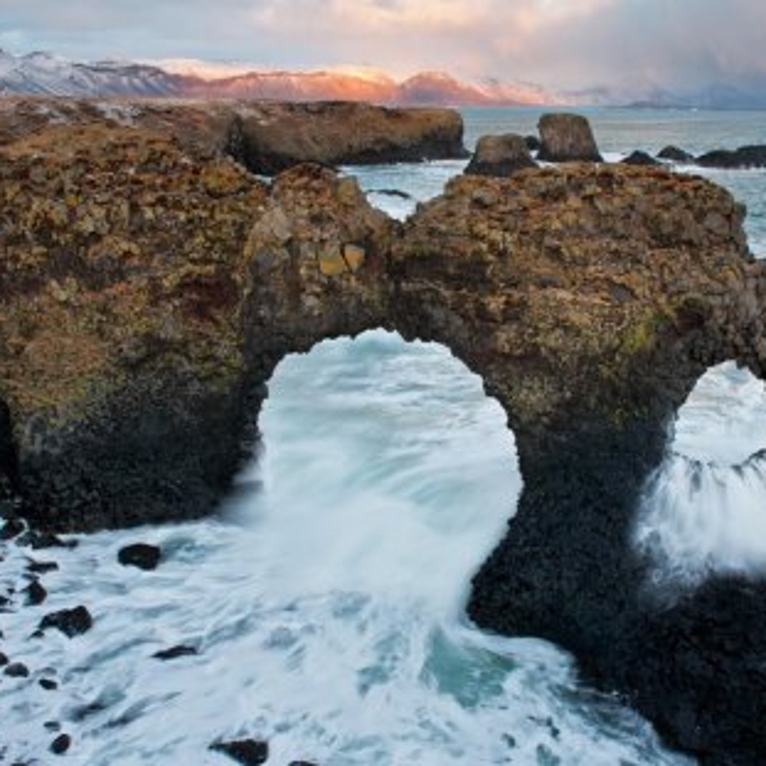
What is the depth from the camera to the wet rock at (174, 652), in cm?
849.2
